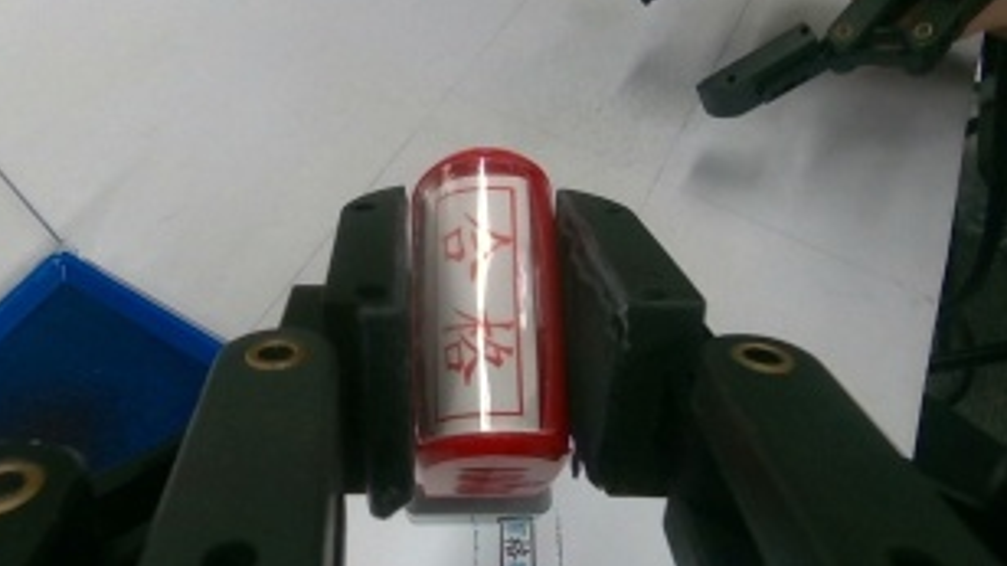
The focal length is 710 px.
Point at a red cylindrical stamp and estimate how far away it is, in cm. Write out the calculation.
Pixel: (485, 318)
Edges: (480, 148), (492, 498)
Size in pixels = sqrt((492 - 480)^2 + (498 - 148)^2) = 350 px
Real size ≈ 5.4 cm
Distance from the camera = focal length * real size / size in pixels = 710 * 5.4 / 350 = 11.0 cm
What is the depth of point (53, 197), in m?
0.255
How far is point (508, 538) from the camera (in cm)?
19.7
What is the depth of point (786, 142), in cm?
29.5
